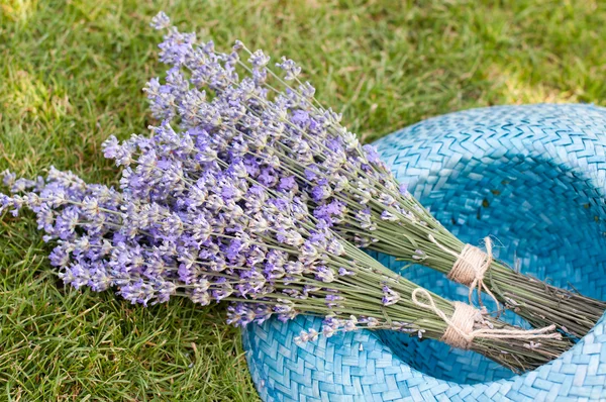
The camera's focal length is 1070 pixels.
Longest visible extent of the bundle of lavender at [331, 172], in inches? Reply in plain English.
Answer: 13.3 inches, roughly.
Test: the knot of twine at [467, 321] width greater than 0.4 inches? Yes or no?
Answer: yes
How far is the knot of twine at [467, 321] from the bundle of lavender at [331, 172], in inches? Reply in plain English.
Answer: Looks like 5.0 inches.
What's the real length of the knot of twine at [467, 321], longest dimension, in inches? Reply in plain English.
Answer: My estimate is 3.8 inches.
